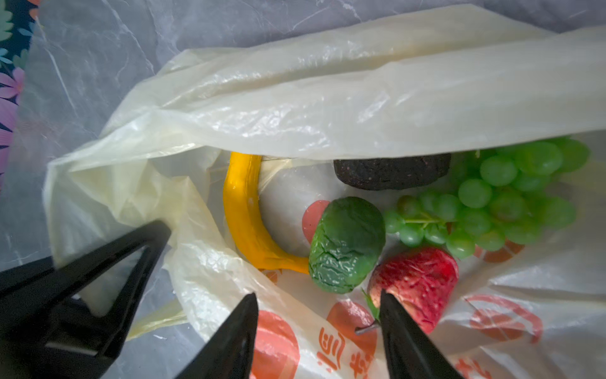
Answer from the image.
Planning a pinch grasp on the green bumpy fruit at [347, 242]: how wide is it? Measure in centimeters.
Approximately 4.8 centimeters

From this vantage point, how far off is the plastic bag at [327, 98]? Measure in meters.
Approximately 0.080 meters

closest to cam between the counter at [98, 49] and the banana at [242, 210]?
The banana

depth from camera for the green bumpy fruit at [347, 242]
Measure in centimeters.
Approximately 14.9 centimeters

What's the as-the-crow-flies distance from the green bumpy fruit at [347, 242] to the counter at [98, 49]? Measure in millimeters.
Approximately 426 millimeters

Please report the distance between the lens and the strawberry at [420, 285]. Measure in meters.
Approximately 0.145 meters

